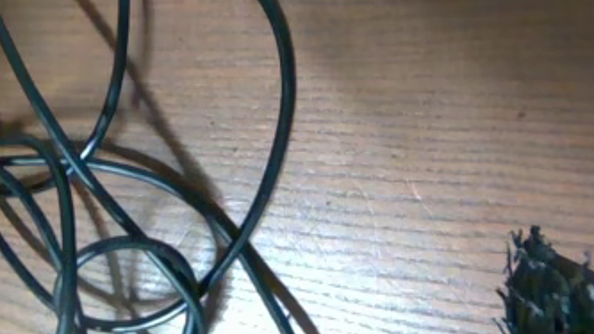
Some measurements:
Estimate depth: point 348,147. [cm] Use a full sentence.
In this image, the depth of point 348,147 is roughly 21.0cm.

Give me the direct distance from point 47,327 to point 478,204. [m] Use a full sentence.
The actual distance between point 47,327 and point 478,204 is close to 0.176m.

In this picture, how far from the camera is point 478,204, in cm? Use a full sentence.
Point 478,204 appears at a camera distance of 20.4cm.

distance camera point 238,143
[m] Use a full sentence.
Relative to the camera, point 238,143 sits at a depth of 0.217m.

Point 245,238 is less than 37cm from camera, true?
yes

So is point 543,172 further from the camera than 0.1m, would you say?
yes

